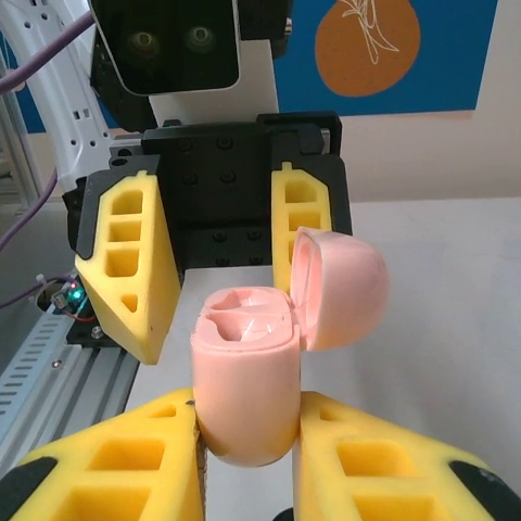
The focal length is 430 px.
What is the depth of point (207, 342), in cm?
7.3
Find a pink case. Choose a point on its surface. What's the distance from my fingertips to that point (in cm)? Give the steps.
Where the fingertips would meet: pixel (251, 413), depth ≈ 9.4 cm
Pink case: pixel (251, 335), depth ≈ 7.7 cm
Ahead = object depth − fingertip depth = 7.7 − 9.4 = -1.7 cm
Right of the fingertips ≈ 0.0 cm
Down from the fingertips ≈ -2.0 cm
Straight-line distance = √(ahead² + right² + down²) = √((-1.7)² + 0.0² + (-2.0)²) = 2.6 cm
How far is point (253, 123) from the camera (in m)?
0.174
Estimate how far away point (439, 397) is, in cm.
36.5
